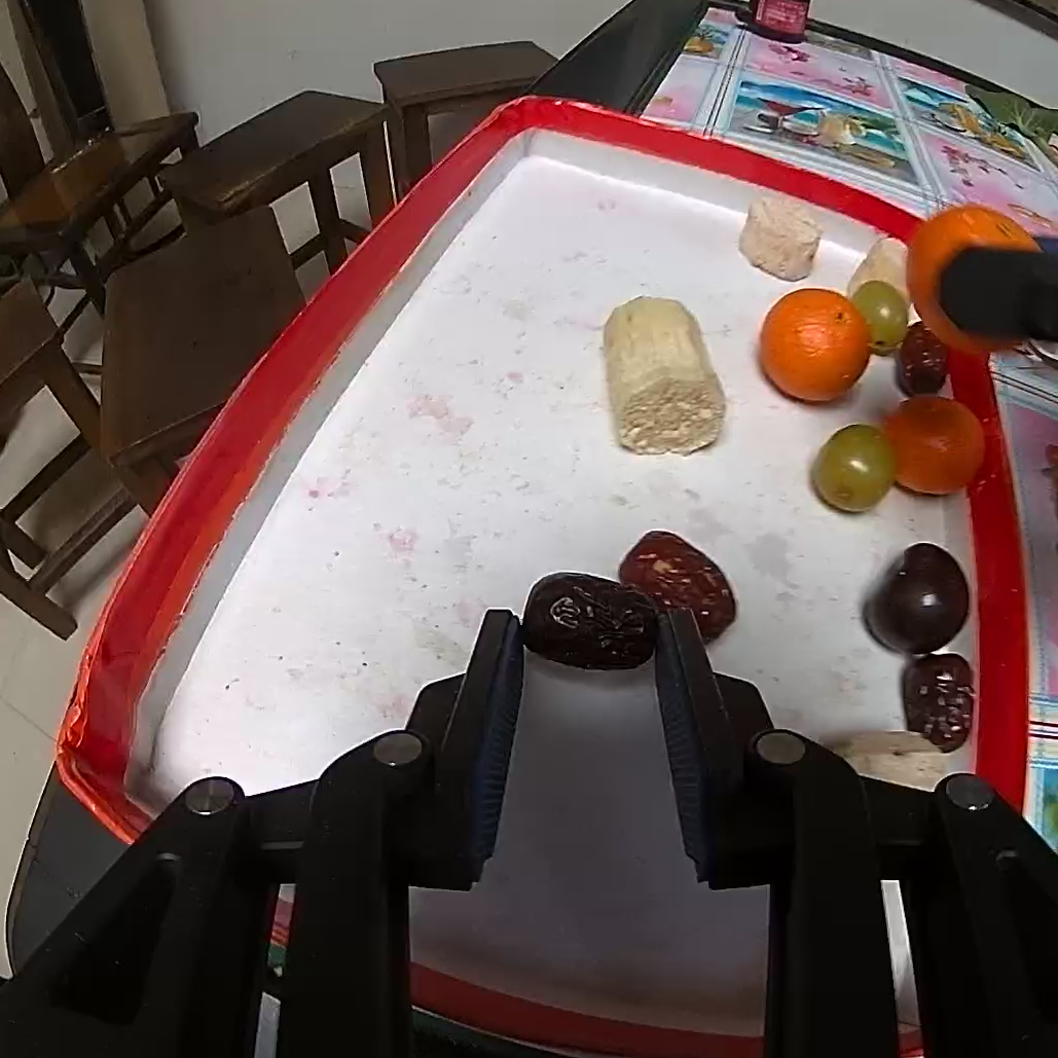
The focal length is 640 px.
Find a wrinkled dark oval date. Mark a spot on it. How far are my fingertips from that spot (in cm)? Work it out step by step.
Where the fingertips would meet: pixel (585, 629), depth ≈ 13.1 cm
Wrinkled dark oval date: pixel (580, 618), depth ≈ 11.8 cm
Ahead = object depth - fingertip depth = 11.8 - 13.1 = -1.3 cm
Right of the fingertips ≈ -0.1 cm
Down from the fingertips ≈ -0.5 cm
Straight-line distance = √(ahead² + right² + down²) = √((-1.3)² + (-0.1)² + (-0.5)²) = 1.4 cm
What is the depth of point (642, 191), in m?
0.265
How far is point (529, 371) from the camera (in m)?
0.194
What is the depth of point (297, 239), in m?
1.328
